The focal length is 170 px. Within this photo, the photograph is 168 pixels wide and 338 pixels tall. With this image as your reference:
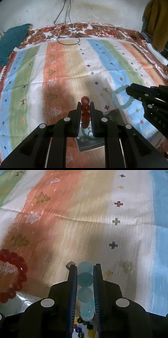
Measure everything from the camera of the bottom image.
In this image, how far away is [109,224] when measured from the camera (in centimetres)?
34.7

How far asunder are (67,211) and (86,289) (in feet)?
0.940

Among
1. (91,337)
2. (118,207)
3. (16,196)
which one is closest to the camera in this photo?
(91,337)

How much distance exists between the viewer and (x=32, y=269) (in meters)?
0.309

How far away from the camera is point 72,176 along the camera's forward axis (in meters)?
0.438

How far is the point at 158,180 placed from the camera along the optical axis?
0.405 metres

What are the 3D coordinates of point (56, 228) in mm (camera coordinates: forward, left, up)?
(354, 59, 53)

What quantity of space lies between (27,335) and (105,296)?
1.74 inches

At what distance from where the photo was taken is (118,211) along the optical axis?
362 millimetres

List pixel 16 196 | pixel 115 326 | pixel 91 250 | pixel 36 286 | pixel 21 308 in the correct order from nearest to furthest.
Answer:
pixel 115 326 < pixel 21 308 < pixel 36 286 < pixel 91 250 < pixel 16 196

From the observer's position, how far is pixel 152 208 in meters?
0.355

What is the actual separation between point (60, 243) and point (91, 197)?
14.3 cm

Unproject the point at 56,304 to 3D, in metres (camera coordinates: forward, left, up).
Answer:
(0.080, 0.013, -0.025)

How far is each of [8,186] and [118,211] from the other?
1.096 ft

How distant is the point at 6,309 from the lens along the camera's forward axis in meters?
0.233

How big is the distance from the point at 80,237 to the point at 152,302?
184 mm

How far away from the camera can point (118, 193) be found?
0.390 metres

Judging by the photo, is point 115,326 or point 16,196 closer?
point 115,326

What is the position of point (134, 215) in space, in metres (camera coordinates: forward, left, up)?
(0.350, -0.109, 0.082)

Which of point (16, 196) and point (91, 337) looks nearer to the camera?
point (91, 337)

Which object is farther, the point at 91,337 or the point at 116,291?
the point at 91,337

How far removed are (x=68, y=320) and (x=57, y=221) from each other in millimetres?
312

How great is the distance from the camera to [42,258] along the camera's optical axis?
32.0 cm
